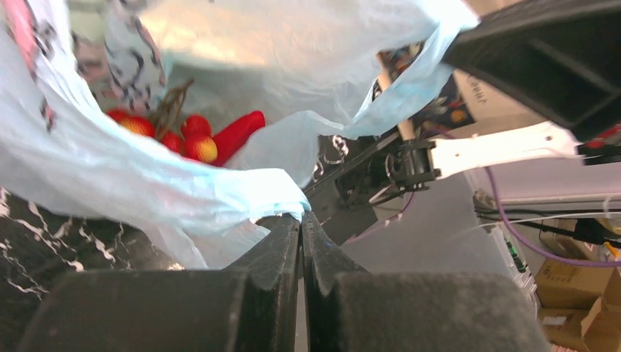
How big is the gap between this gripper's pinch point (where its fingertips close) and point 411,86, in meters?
0.088

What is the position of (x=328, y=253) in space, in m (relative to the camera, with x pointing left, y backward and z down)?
(-0.007, -0.092, 0.022)

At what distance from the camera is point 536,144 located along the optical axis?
445 mm

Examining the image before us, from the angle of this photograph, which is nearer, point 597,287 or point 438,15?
point 438,15

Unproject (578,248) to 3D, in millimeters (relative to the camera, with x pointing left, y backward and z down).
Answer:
(-2057, -2344, 518)

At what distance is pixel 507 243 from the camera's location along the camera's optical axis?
835 millimetres

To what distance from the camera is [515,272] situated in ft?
2.736

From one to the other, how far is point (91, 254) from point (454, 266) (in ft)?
2.312

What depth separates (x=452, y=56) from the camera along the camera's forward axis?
0.146m

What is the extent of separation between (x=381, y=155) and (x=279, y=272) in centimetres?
56.1

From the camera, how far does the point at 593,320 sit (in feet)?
6.288

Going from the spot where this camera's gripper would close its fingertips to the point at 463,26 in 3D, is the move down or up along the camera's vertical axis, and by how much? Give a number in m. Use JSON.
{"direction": "up", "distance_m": 0.087}

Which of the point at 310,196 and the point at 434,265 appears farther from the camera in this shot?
the point at 434,265

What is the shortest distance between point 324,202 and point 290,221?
0.455m

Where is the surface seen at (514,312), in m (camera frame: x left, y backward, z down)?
(-0.021, -0.031, 0.013)

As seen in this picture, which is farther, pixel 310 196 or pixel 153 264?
pixel 310 196

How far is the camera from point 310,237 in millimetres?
106

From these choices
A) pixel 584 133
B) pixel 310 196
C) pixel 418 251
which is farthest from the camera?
pixel 418 251

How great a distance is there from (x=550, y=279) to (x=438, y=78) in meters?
2.728

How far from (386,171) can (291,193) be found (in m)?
0.463

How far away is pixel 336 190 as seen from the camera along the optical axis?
23.28 inches

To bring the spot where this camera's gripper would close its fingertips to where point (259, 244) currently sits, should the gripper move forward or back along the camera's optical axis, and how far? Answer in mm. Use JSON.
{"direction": "back", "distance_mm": 50}

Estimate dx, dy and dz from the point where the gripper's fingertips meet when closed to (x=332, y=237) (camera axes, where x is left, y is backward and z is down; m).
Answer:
(-0.053, -0.427, 0.088)

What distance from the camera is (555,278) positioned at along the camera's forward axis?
2.188 m

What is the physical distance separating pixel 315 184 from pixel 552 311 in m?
2.406

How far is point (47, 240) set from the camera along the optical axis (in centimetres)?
38.1

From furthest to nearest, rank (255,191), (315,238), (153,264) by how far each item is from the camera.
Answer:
(153,264) > (255,191) > (315,238)
